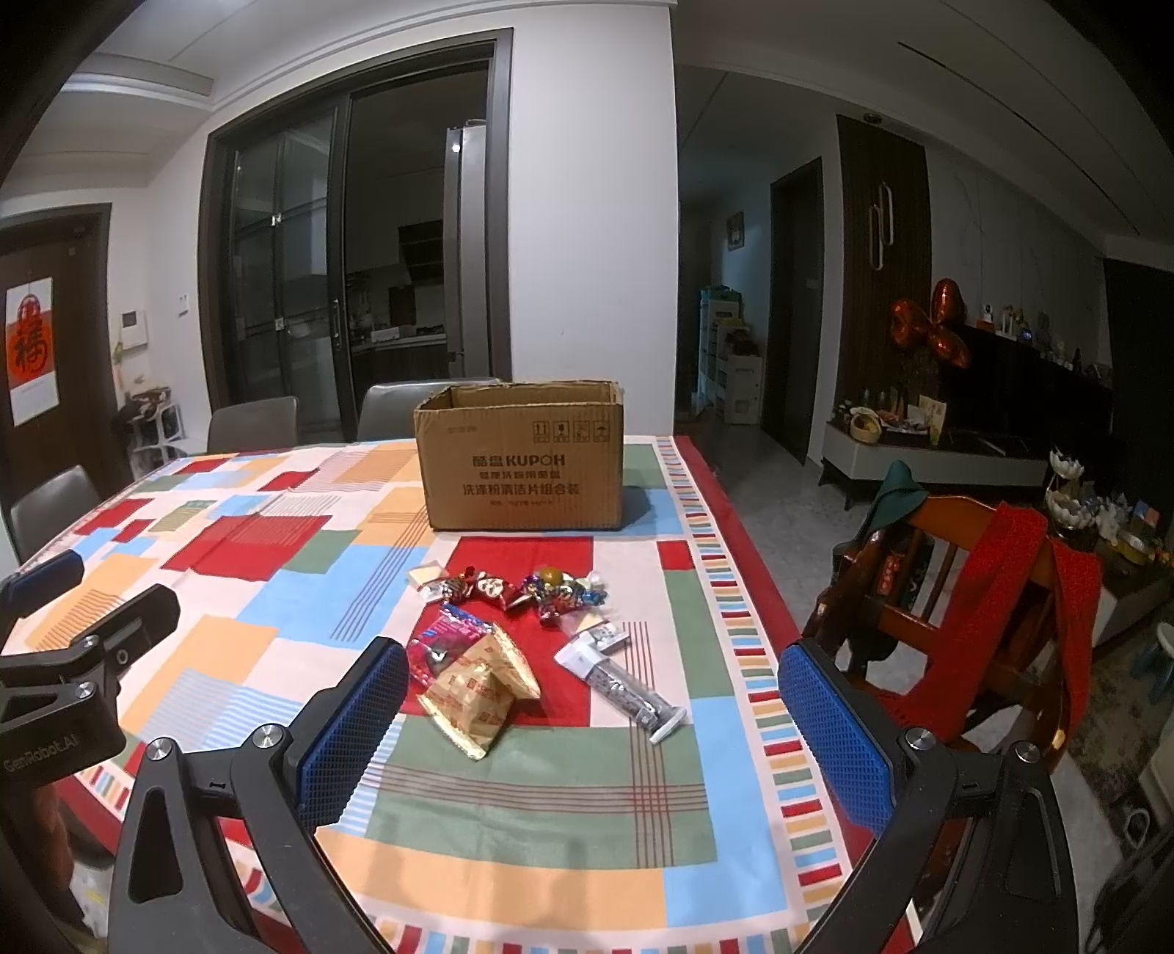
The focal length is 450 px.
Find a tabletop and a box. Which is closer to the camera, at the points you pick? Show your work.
Tabletop: pixel (513, 829), depth ≈ 20.7 cm
Box: pixel (520, 461), depth ≈ 48.8 cm
Compare the depths: 20.7 < 48.8
Closer: tabletop
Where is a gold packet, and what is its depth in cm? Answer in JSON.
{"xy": [476, 690], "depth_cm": 26.6}
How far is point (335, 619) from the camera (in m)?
0.370
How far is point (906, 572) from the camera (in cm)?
51.0
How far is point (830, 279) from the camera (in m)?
2.171
